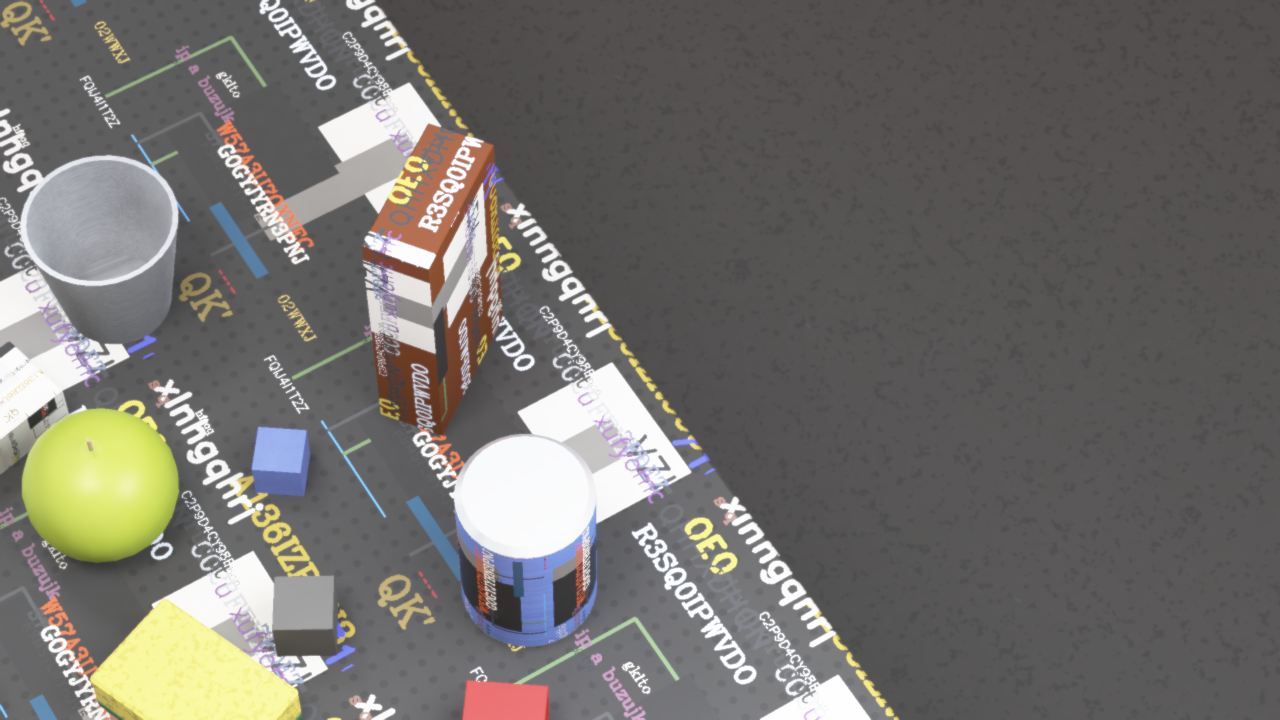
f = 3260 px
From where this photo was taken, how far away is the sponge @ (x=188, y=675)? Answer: Looks like 5.7 ft.
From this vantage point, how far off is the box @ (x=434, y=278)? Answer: 5.6 ft, roughly.
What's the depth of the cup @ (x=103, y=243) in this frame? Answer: 6.2 ft or so.
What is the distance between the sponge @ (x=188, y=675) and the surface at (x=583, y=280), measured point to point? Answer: Around 3.9 ft, point to point.
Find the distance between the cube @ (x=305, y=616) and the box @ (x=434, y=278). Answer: roughly 0.6 ft
